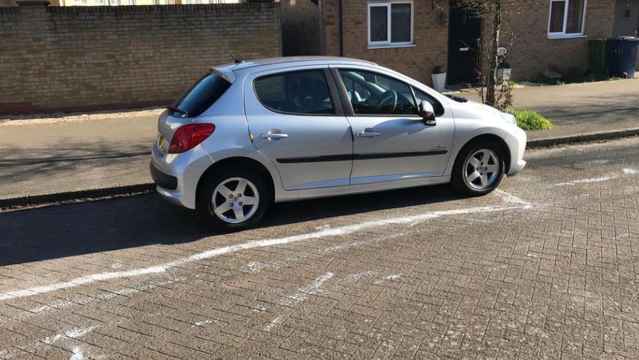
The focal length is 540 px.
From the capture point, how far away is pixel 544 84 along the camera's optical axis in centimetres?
1522

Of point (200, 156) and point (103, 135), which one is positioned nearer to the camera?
point (200, 156)

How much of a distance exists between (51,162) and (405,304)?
6.16 meters

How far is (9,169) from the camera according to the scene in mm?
7484

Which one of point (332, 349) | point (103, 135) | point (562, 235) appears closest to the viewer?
point (332, 349)

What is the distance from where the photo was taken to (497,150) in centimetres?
601

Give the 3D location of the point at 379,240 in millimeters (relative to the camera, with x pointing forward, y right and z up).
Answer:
(4863, 544, -553)

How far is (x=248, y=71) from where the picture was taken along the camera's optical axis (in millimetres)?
5250

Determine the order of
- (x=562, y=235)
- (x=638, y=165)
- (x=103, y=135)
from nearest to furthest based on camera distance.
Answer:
(x=562, y=235) < (x=638, y=165) < (x=103, y=135)

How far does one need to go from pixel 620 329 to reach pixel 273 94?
3.48m

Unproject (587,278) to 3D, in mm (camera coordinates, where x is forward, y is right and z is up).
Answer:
(4023, 2013, -737)

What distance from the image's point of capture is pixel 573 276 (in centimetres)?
406

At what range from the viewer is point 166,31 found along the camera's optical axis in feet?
38.7

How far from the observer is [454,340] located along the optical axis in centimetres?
327

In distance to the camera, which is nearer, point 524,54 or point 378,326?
point 378,326

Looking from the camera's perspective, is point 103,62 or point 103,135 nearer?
point 103,135

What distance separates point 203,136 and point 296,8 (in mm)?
12356

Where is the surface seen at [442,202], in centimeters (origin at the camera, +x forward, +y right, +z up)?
(587, 135, -25)

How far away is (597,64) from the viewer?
15820mm

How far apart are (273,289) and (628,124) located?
8128 millimetres

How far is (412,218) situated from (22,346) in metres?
3.56

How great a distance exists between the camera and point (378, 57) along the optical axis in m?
13.9

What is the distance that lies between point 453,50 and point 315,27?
390 cm
